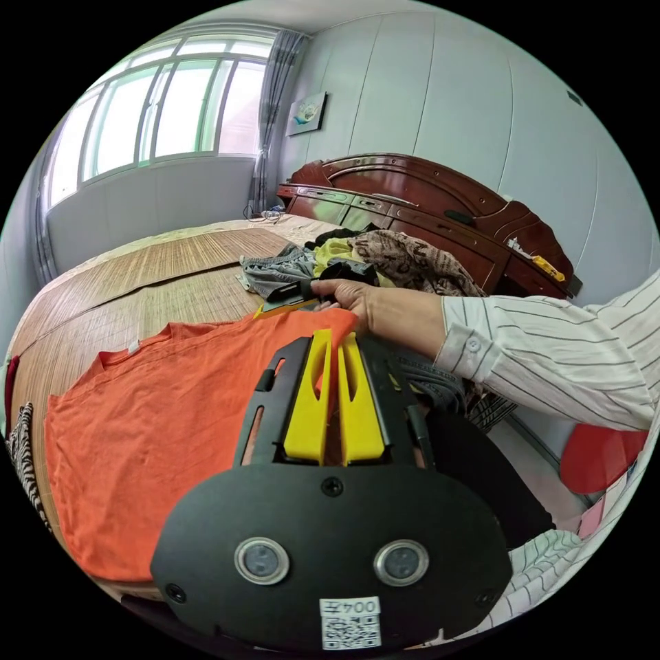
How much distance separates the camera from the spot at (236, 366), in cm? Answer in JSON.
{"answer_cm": 33.4}
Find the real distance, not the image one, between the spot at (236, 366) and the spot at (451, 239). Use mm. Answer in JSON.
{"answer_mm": 1041}
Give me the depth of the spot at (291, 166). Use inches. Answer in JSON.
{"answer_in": 63.7}
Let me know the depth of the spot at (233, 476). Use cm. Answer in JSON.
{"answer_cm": 4.5}
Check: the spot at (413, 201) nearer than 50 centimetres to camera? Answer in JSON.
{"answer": false}
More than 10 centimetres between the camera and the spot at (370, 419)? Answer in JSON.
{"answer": false}
